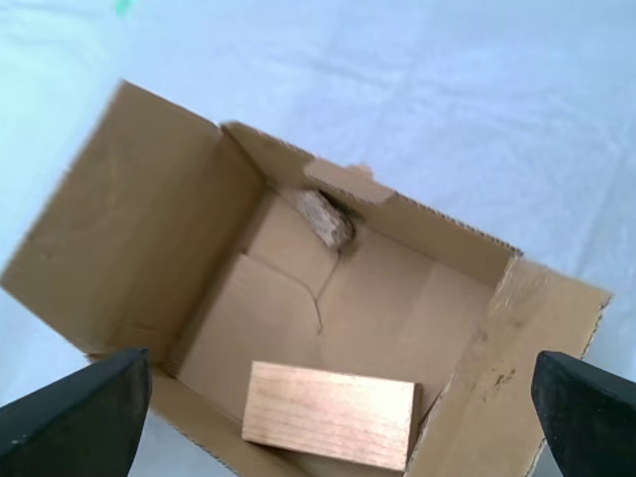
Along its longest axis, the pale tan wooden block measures 12.6 cm.
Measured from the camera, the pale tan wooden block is 37.2 cm away.
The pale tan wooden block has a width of 5.8 cm.
